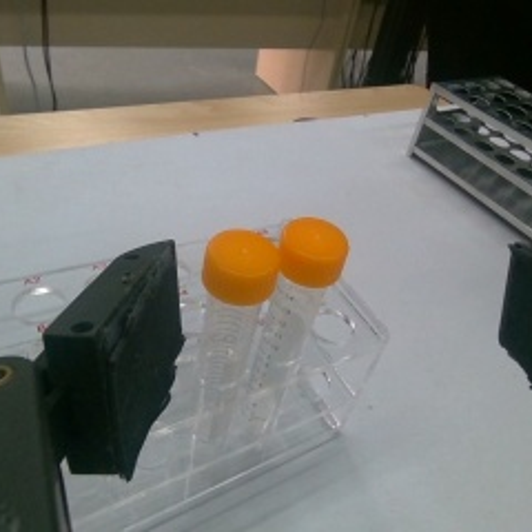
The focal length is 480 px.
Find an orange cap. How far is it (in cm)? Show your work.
Position in the image: (242, 256)
Opposite edges: (233, 304), (248, 230)
Size in pixels = sqrt((248 - 233)^2 + (304 - 230)^2) = 76 px
Real size ≈ 2.2 cm
Depth = focal length * real size / size in pixels = 480 * 2.2 / 76 = 13.9 cm
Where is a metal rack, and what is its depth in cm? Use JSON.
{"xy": [486, 136], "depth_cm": 42.2}
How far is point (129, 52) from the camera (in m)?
2.28
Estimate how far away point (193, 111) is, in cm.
49.5
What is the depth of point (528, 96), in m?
0.44
